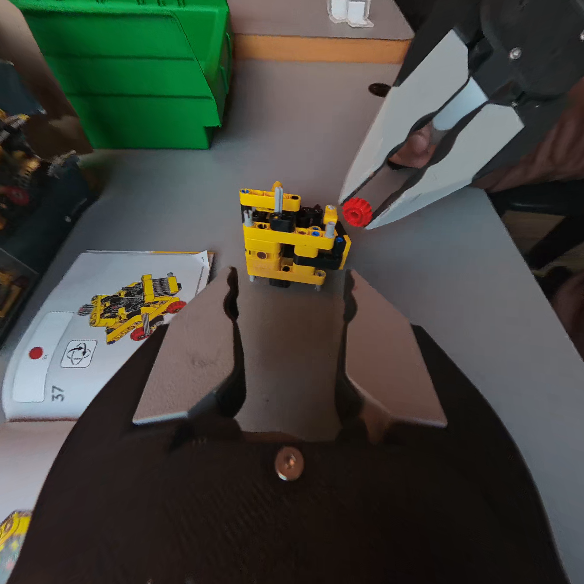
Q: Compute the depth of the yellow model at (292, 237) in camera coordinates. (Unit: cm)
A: 14.4 cm
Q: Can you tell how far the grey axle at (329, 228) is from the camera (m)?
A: 0.139 m
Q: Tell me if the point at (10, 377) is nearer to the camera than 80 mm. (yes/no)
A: no
